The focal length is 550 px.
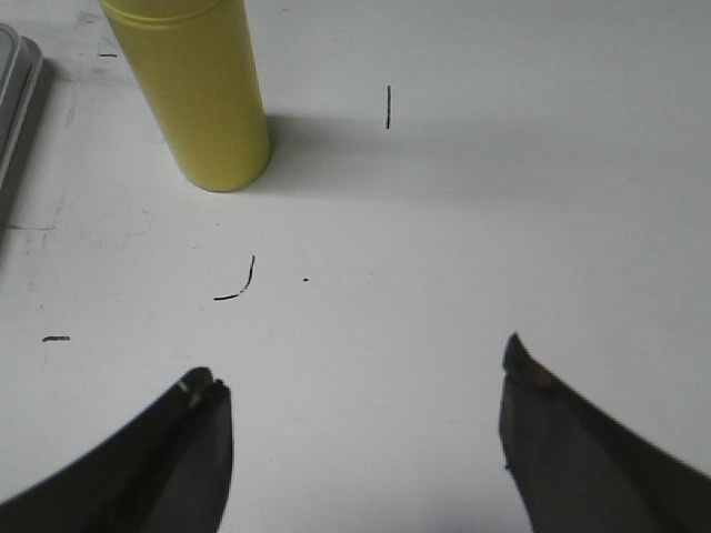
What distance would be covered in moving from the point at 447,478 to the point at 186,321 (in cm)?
17.1

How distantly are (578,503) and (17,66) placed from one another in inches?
15.89

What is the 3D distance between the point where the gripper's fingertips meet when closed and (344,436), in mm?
195

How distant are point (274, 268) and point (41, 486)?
0.268 metres

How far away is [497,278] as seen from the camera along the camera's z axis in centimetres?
34.1

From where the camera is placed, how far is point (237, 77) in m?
0.276

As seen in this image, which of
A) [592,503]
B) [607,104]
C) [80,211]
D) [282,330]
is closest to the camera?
[592,503]

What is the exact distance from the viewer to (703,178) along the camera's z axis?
376mm

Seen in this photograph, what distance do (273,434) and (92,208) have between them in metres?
0.186

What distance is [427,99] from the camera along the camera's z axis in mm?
398

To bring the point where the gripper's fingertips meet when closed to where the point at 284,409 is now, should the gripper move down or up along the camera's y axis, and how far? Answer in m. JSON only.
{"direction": "down", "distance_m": 0.055}

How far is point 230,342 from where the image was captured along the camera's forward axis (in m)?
0.319

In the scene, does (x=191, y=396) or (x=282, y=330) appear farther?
(x=282, y=330)

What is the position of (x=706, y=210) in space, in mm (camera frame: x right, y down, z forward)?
(234, -29, 366)

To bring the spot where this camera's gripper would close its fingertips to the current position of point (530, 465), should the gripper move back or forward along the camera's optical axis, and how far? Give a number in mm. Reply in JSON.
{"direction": "back", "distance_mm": 18}

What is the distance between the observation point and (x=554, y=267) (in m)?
0.345

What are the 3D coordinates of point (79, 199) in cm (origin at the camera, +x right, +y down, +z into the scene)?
(-17.6, -3.5, 35.5)

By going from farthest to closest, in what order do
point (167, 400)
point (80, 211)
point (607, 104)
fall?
point (607, 104)
point (80, 211)
point (167, 400)

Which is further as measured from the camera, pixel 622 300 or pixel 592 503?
pixel 622 300

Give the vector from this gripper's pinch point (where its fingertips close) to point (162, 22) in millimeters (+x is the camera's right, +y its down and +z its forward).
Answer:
(-82, -128, 113)

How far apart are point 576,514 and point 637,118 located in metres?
0.383

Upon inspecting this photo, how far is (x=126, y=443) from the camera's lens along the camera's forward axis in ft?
0.271

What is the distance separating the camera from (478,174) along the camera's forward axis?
37.3 cm

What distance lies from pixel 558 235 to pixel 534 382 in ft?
0.909

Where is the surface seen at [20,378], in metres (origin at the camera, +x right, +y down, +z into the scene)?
(-0.185, 0.069, 0.308)

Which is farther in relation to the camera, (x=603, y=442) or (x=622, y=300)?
(x=622, y=300)

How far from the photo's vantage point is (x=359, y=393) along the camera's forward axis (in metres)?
0.309
